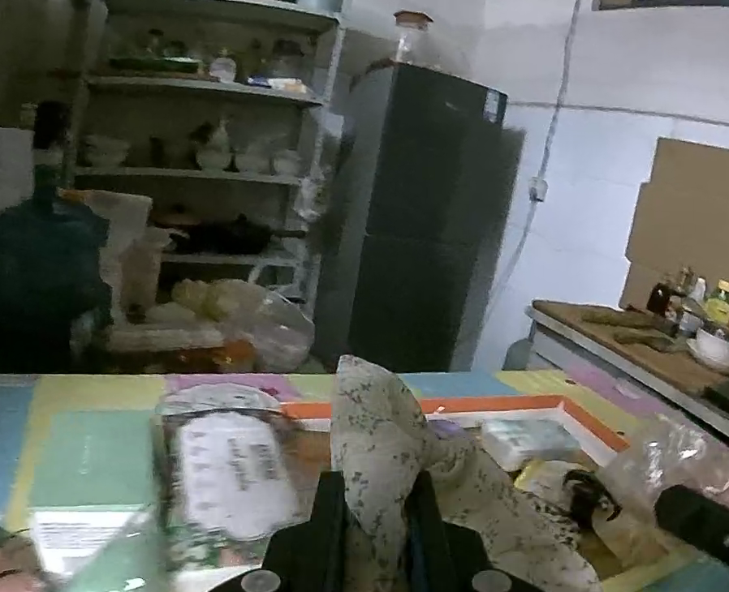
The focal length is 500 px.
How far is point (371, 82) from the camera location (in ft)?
6.633

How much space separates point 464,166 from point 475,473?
81.96 inches

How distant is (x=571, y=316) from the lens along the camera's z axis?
50.34 inches

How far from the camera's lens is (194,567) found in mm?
177

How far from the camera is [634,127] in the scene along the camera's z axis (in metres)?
1.628

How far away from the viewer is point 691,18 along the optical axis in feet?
4.419

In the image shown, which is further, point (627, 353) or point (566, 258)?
point (566, 258)

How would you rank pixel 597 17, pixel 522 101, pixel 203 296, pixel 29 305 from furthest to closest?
1. pixel 522 101
2. pixel 597 17
3. pixel 203 296
4. pixel 29 305

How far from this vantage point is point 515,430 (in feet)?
1.293

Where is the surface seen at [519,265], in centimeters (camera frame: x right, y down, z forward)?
(70.9, -14.9, 220.9)

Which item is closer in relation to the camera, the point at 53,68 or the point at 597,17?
the point at 53,68

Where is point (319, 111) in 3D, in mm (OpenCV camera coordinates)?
(-187, -764, 1952)

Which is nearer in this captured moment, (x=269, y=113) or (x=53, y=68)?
(x=53, y=68)

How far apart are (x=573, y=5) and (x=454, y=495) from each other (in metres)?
2.436

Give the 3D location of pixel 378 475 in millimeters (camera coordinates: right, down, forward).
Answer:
(3, 38, 101)

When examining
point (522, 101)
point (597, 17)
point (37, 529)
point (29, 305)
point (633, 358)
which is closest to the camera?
point (37, 529)

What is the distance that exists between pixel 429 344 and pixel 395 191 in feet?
2.514

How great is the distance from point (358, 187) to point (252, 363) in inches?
46.48

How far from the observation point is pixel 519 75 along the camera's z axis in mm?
2209

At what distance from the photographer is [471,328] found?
96.80 inches

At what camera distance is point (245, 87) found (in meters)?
1.814

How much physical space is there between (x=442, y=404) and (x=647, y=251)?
1497 millimetres

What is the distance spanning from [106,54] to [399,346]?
1.885 metres
